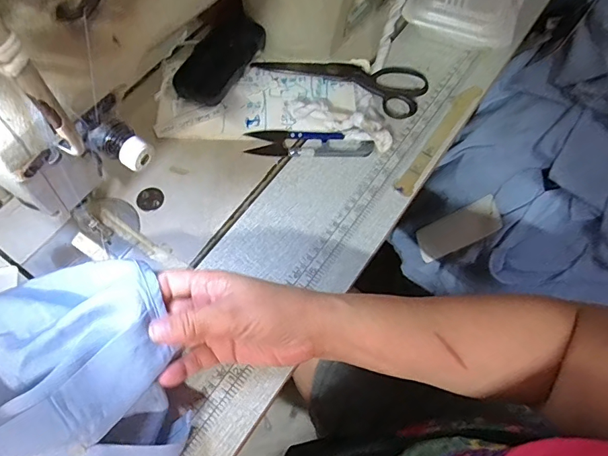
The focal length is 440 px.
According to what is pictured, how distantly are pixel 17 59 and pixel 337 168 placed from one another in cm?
28.6

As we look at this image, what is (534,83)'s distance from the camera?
56.9cm

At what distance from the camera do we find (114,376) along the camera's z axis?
26.8cm

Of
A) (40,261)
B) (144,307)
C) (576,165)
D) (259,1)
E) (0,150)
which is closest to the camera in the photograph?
(0,150)

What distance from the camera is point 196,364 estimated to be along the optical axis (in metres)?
0.30

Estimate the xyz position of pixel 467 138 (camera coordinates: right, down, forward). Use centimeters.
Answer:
(20.2, -11.2, 57.6)

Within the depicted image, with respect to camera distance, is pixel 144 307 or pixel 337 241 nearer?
pixel 144 307

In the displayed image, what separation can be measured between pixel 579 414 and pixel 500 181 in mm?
299

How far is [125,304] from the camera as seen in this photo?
0.932 feet

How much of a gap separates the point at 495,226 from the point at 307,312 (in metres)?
0.35

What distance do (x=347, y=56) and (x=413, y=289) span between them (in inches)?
15.20

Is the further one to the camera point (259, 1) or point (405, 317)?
point (259, 1)

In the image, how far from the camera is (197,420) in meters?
0.31

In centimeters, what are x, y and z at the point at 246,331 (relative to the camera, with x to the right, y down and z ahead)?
(-3.7, 6.6, 27.2)

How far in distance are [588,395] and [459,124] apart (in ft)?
0.85

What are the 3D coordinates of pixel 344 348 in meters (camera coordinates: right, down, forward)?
(0.026, 0.083, 0.303)

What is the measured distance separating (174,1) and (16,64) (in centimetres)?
11.2

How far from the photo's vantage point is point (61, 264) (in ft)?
1.16

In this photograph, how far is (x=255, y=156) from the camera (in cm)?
41.3

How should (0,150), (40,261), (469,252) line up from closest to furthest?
(0,150) < (40,261) < (469,252)

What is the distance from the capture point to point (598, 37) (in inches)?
21.47

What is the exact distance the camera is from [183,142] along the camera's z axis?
0.41 meters

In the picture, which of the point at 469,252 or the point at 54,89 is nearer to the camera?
the point at 54,89
